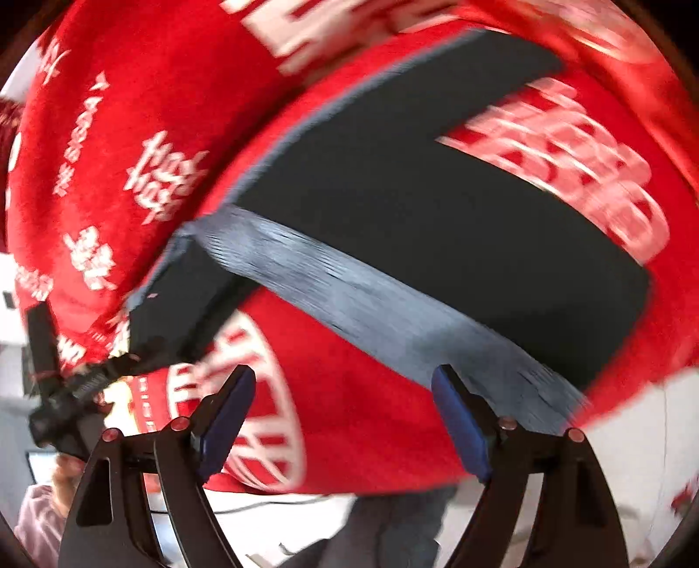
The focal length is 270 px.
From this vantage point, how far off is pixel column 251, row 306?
It's roughly 0.260m from the lens.
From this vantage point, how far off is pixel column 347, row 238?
It's roughly 0.205m from the lens.
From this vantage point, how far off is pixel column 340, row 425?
It's roughly 0.204m from the lens.
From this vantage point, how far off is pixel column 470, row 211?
It's roughly 0.162m from the lens.
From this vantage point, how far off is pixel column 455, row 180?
It's roughly 0.170m from the lens.
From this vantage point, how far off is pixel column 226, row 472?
It's roughly 0.324m from the lens.
